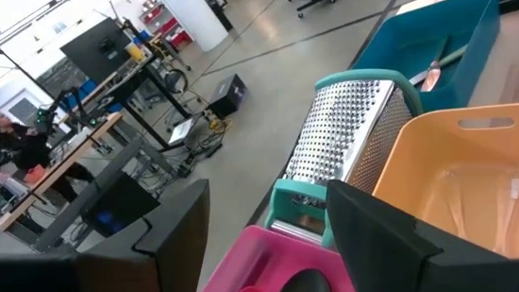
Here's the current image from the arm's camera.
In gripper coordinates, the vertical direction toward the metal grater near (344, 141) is down.
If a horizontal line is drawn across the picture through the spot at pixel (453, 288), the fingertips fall above it.
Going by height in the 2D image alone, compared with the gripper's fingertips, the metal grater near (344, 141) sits higher.
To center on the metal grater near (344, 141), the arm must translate right.
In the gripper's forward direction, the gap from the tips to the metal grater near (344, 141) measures 26.3 cm.
